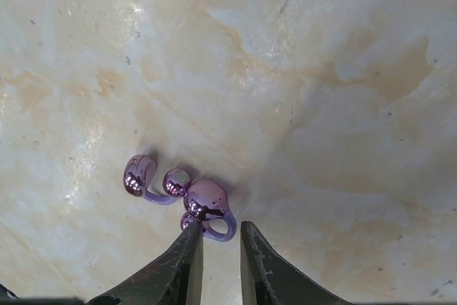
In the gripper's forward direction, the gap from the tips to the purple earbud at (139, 170) measures 0.9 inches.
Compared with the jaws, the purple earbud at (139, 170) is off to the left.
